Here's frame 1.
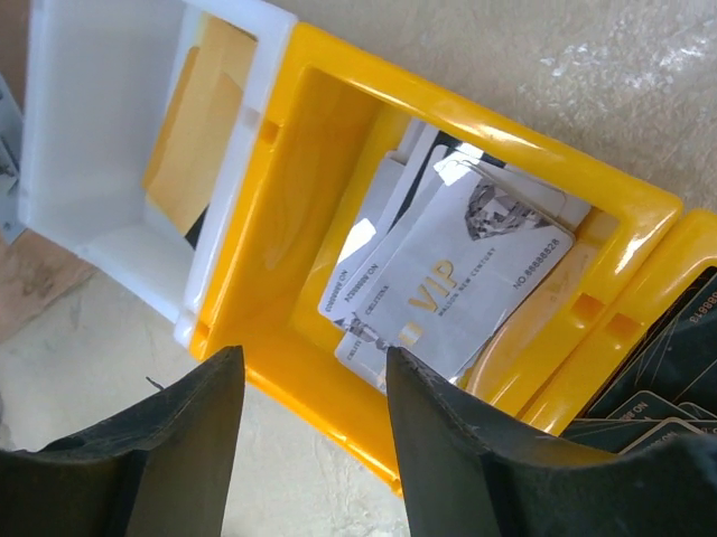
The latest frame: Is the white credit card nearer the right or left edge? right
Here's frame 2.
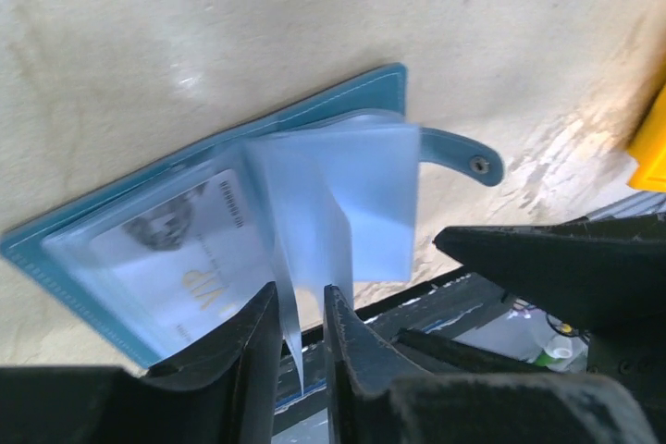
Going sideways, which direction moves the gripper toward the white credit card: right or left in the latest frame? left
